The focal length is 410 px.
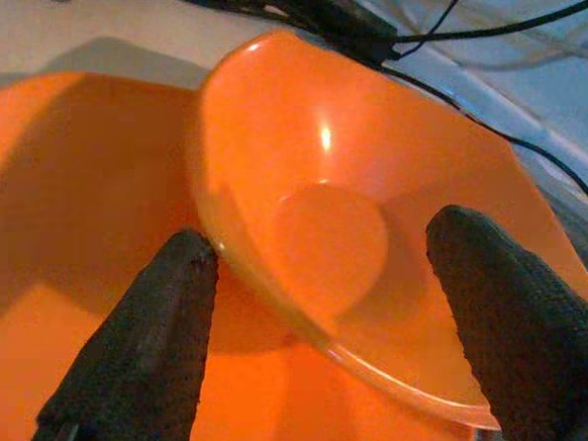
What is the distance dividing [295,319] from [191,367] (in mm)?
38

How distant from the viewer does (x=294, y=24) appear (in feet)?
1.251

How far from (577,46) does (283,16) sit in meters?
0.279

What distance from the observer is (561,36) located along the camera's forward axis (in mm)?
375

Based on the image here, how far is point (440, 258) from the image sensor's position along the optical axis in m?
0.099

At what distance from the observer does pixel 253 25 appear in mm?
347

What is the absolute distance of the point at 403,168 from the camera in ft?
0.746

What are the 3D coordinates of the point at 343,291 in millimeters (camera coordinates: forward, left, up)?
(182, -22, -32)

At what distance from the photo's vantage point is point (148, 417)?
0.061 m

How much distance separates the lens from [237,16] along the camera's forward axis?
1.129 feet

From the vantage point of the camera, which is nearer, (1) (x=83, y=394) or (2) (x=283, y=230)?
(1) (x=83, y=394)

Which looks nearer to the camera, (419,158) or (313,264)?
(313,264)

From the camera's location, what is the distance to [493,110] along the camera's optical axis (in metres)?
0.431

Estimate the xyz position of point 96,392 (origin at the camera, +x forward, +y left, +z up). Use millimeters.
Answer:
(57, 28, -24)

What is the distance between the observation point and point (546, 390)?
6.2 cm

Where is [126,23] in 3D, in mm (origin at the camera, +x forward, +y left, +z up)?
(266, 112, 131)

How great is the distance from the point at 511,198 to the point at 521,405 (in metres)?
0.164

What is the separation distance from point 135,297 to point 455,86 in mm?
440

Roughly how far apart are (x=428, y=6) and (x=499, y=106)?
130 millimetres

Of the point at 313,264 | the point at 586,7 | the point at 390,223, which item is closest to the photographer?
the point at 313,264

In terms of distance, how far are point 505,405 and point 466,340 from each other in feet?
0.052

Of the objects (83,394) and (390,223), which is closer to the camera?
(83,394)

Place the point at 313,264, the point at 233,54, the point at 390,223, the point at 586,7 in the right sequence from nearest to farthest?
1. the point at 233,54
2. the point at 313,264
3. the point at 390,223
4. the point at 586,7
